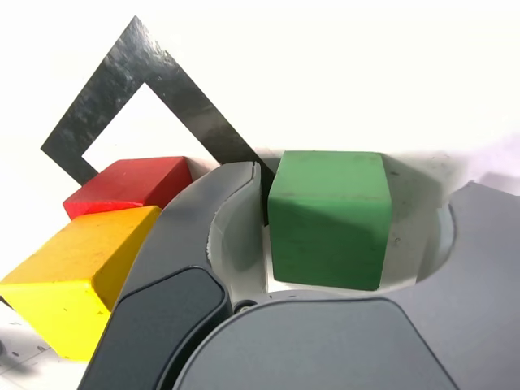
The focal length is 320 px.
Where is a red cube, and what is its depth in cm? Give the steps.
Pixel: (129, 182)
Edge pixels: (74, 192), (191, 177)
Size in the image = √((191 - 74)² + (192 - 177)²) = 118 px
Physical size ≈ 5.1 cm
Depth = focal length × physical size / size in the image = 320 × 5.1 / 118 = 13.8 cm
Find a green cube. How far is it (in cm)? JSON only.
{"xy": [329, 218], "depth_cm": 10.6}
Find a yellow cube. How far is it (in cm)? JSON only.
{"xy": [73, 271], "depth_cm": 9.2}
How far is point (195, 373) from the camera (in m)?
0.05
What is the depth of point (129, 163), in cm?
15.4
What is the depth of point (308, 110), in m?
0.13
